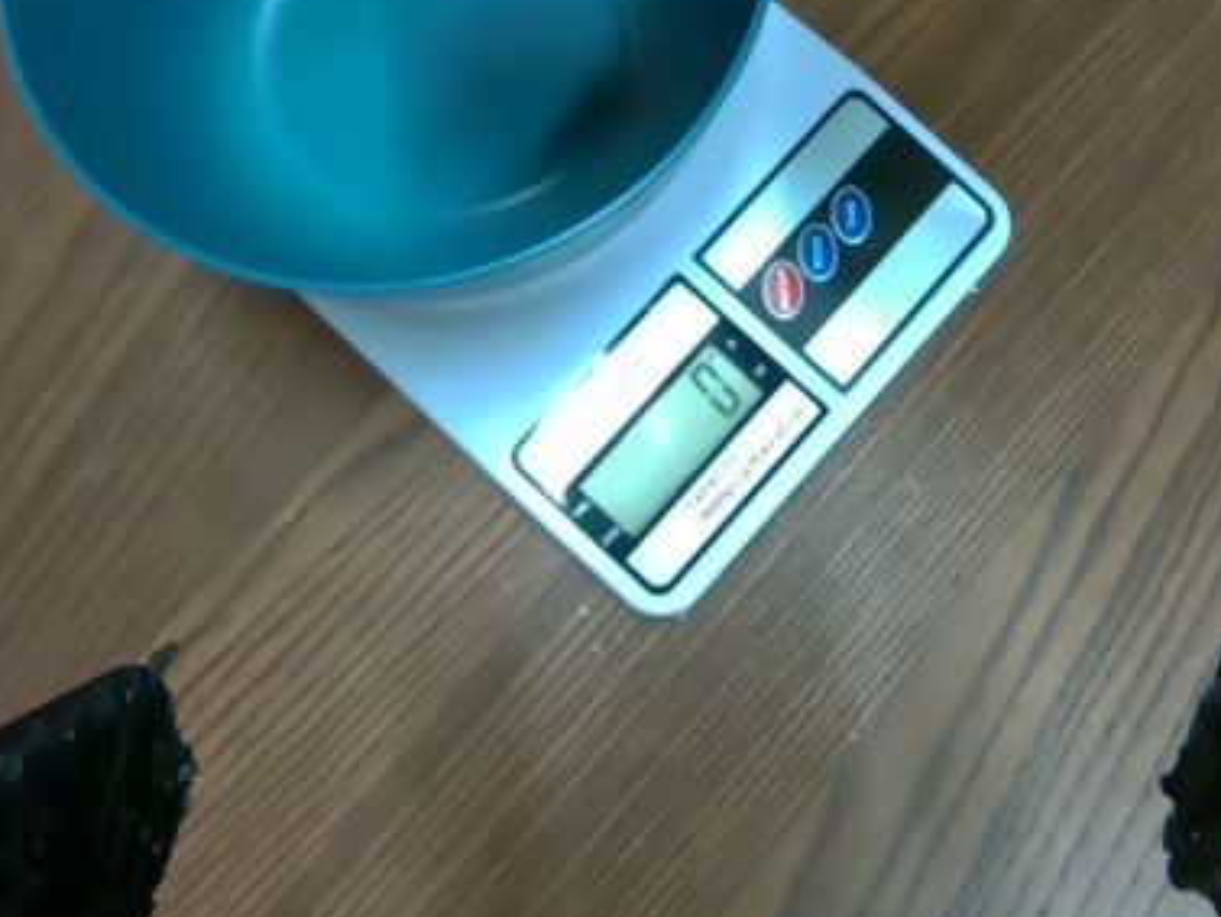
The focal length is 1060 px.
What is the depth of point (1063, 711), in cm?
28.4
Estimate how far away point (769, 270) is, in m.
0.289
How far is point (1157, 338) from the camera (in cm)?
30.4
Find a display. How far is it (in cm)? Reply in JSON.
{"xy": [707, 400], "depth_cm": 28.3}
